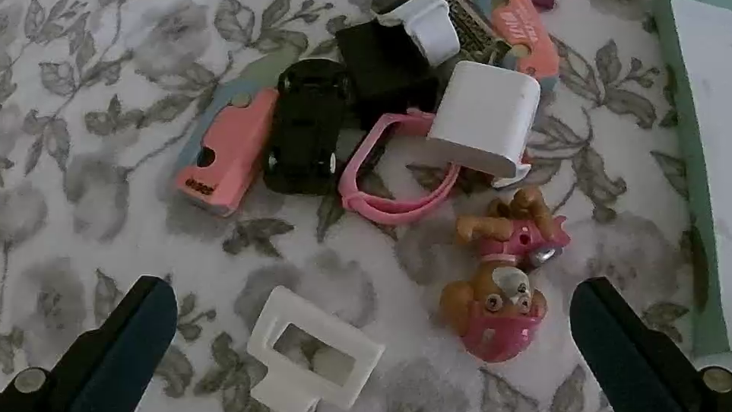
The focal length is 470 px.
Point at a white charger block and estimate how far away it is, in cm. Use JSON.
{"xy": [488, 106], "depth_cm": 20.1}
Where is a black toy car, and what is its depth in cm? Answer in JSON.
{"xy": [315, 89], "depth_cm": 23.7}
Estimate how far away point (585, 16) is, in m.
0.278
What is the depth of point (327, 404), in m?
0.189
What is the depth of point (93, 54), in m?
0.295
